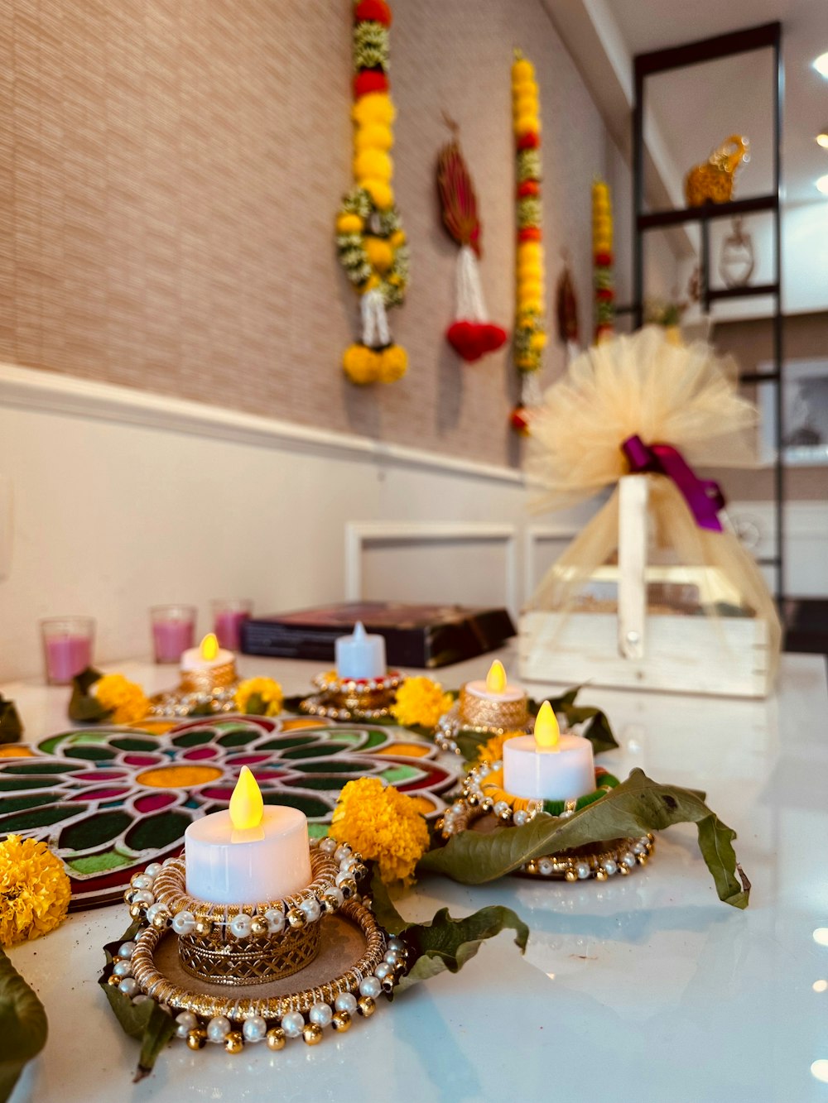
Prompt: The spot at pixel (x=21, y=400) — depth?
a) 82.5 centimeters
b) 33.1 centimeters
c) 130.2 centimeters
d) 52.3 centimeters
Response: a

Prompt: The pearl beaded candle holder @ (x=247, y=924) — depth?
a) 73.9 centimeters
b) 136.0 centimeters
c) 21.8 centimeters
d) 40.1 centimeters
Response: d

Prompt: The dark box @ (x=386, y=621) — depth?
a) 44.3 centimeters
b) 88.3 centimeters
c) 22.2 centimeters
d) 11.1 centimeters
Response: b

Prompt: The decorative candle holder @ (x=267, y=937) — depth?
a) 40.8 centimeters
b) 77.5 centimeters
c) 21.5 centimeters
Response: a

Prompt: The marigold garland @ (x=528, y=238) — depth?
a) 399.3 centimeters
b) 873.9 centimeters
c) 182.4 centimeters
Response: c

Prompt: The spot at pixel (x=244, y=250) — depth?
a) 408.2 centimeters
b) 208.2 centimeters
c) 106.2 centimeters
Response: c

